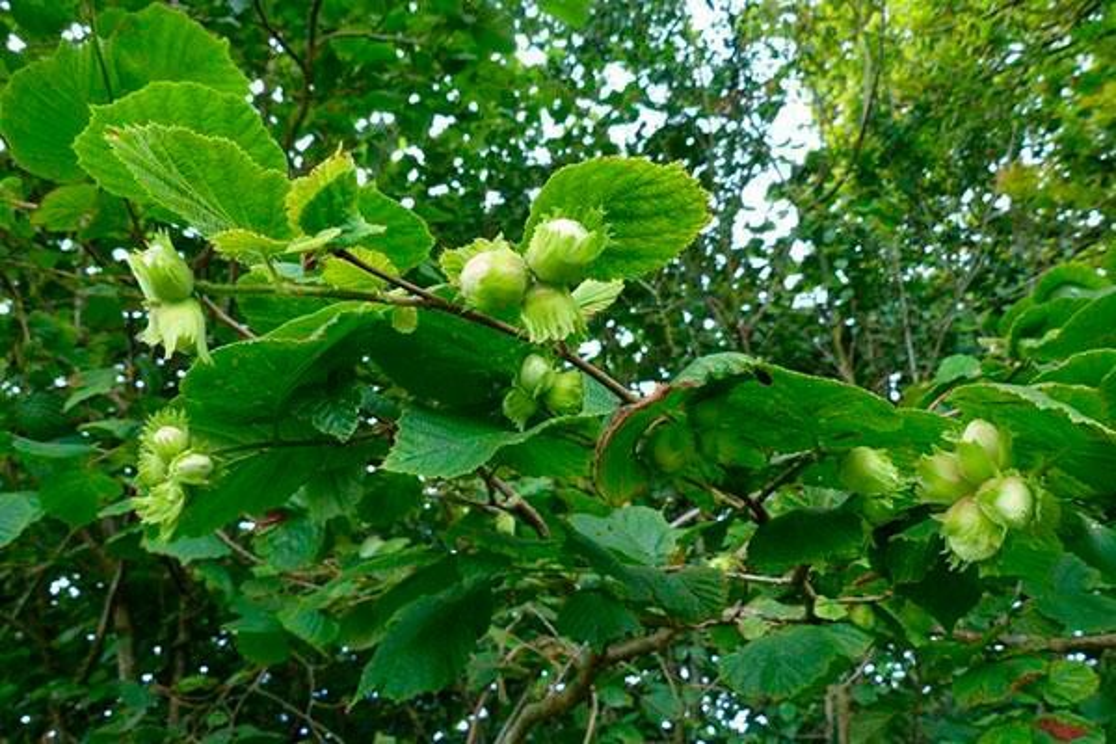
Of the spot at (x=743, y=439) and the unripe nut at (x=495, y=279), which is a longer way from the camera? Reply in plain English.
The spot at (x=743, y=439) is the farther one.
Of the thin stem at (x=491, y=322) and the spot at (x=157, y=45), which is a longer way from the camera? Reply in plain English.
The spot at (x=157, y=45) is the farther one.
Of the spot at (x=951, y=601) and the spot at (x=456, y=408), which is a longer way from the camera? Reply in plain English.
The spot at (x=951, y=601) is the farther one.
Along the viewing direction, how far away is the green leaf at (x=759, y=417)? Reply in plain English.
Somewhere near 17.8 in.
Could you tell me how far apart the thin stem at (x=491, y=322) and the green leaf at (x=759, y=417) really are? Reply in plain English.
3.3 in or so.
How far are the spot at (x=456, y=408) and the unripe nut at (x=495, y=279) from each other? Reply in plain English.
Close to 2.9 in.
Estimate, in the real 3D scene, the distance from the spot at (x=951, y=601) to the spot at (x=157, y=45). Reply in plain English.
roughly 12.8 in
